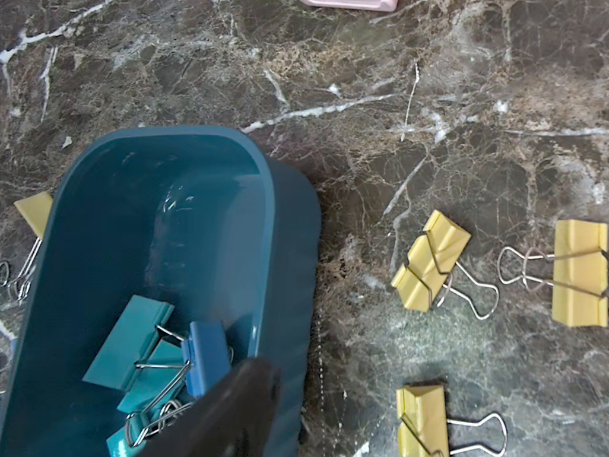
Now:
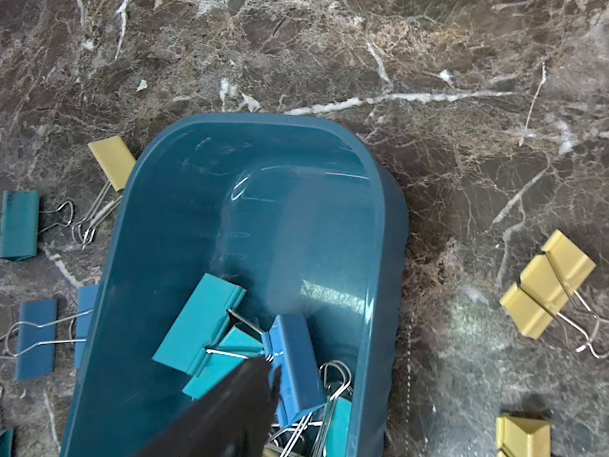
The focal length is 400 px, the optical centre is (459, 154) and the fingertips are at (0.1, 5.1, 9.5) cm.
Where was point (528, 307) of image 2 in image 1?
[411, 283]
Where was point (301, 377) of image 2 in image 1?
[210, 374]
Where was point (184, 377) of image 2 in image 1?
[117, 394]
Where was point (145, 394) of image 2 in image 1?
[80, 424]
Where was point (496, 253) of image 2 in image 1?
[388, 241]
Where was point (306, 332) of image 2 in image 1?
[221, 335]
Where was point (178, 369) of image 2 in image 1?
[109, 387]
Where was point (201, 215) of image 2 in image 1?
[126, 243]
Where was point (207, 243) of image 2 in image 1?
[135, 270]
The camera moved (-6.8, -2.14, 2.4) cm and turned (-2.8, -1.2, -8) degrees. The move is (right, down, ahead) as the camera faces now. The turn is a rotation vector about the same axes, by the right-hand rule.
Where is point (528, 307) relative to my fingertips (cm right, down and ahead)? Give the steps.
Match in image 1: (411, 283)
Lens distortion: small
Corrected for the turn = (411, 283) rotated by (2.8, 1.2, 8) degrees = (404, 254)
Shift in x = 404 − 528 = -124 px
Pixels from centre = 404 − 459 = -55 px
Depth = (focal length × move right − pixels from centre × move ahead) / shift = (400 × (-6.8) − (-55) × 2.4) / (-124) = (-2720 − (-132)) / (-124) = -2588 / (-124) = 20.9 cm
Right of the camera ≈ 3.6 cm
Down from the camera ≈ 7.5 cm
Offset = (right, down, depth) − fingertips = (3.6, 7.5, 20.9) − (0.1, 5.1, 9.5) = (3.5, 2.4, 11.4) cm
Between the fingers? no
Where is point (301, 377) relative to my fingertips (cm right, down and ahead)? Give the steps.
Match in image 1: (210, 374)
Lens distortion: small
Corrected for the turn = (210, 374) rotated by (2.8, 1.2, 8) degrees = (201, 312)
Shift in x = 201 − 301 = -100 px
Pixels from centre = 201 − 459 = -258 px
Depth = (focal length × move right − pixels from centre × move ahead) / shift = (400 × (-6.8) − (-258) × 2.4) / (-100) = (-2720 − (-619.2)) / (-100) = -2100.8 / (-100) = 21.0 cm
Right of the camera ≈ -8.3 cm
Down from the camera ≈ 10.9 cm
Offset = (right, down, depth) − fingertips = (-8.3, 10.9, 21.0) − (0.1, 5.1, 9.5) = (-8.4, 5.8, 11.5) cm
Between the fingers? no
